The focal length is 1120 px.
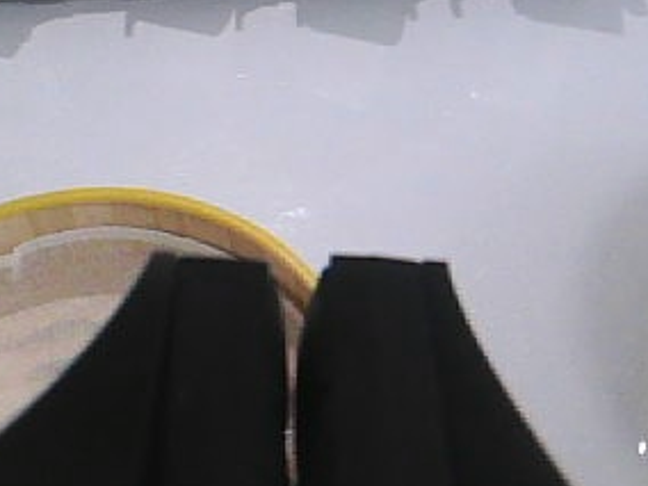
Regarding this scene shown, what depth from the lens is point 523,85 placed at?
0.572 metres

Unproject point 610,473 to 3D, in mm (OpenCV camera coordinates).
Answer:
(107, 85, 442)

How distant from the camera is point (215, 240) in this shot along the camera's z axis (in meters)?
0.455

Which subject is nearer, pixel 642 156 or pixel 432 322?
pixel 432 322

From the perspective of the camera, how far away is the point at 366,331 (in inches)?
4.06

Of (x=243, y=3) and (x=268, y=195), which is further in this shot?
(x=243, y=3)

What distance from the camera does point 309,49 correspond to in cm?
59.7

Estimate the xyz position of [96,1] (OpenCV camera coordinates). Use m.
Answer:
(-0.131, -0.138, 0.629)

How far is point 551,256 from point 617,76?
0.123 meters

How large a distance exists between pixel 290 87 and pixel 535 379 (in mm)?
203

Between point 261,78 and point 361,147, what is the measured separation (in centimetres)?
7.2

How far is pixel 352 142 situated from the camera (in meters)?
0.554

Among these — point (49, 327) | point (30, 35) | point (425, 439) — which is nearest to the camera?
point (425, 439)

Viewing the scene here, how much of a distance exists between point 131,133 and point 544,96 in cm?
21.1

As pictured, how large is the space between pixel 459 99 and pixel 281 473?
0.496 meters

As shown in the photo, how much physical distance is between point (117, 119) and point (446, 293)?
0.481 meters

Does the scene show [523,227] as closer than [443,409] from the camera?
No

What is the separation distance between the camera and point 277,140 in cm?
55.8

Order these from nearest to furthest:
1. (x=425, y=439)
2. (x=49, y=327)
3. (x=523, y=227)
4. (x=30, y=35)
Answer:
(x=425, y=439)
(x=49, y=327)
(x=523, y=227)
(x=30, y=35)

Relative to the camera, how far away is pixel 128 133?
22.21 inches

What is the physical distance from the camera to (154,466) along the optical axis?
0.084 metres

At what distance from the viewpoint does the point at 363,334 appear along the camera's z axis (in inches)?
4.04

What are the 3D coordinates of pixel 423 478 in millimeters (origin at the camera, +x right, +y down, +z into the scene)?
(7, 17, 84)
